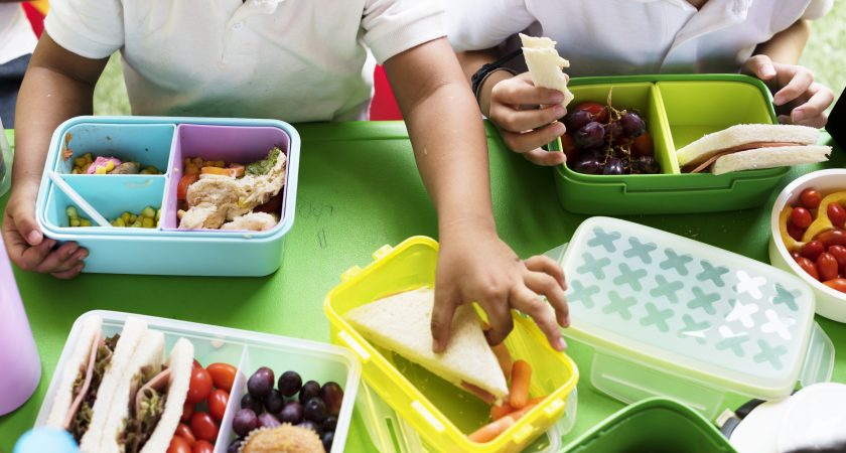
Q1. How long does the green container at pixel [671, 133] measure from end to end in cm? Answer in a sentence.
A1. It's about 17.9 centimeters long.

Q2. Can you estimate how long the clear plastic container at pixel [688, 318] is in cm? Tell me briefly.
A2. Probably 21.7 centimeters.

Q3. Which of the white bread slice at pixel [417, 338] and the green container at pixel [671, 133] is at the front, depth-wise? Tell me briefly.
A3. Going with the white bread slice.

